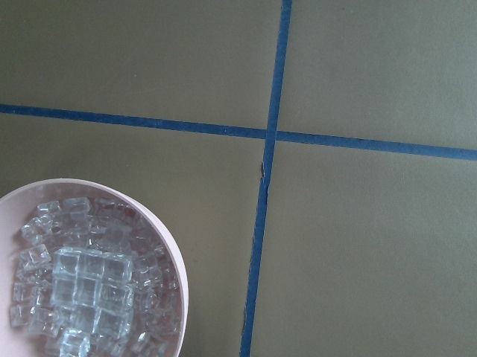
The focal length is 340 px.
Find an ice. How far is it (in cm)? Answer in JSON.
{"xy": [35, 256], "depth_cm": 32.8}
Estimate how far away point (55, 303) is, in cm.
32.0
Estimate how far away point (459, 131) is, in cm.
33.6
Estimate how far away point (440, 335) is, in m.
0.33
